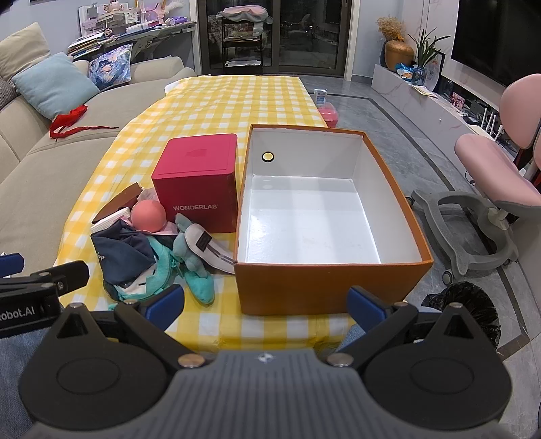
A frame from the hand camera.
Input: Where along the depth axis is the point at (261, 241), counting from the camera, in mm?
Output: 384 mm
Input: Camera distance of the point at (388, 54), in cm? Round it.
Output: 181 cm
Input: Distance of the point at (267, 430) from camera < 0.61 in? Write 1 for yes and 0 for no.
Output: 0
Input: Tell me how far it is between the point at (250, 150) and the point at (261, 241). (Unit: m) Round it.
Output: 0.15 m
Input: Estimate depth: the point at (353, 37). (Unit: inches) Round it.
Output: 81 in
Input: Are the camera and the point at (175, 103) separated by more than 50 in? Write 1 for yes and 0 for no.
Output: 0
